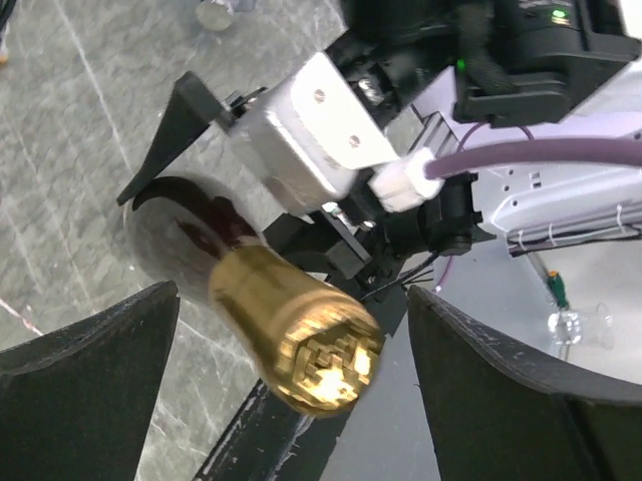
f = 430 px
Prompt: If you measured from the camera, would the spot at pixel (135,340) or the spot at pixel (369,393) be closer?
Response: the spot at pixel (135,340)

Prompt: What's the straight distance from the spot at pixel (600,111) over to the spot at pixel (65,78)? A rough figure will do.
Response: ~41 centimetres

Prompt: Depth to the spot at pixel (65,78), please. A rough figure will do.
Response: ~37 centimetres

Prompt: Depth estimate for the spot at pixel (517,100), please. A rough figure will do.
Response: ~23 centimetres

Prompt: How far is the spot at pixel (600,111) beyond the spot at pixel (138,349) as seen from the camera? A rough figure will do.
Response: ~15 centimetres

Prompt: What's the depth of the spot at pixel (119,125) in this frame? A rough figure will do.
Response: ~39 centimetres

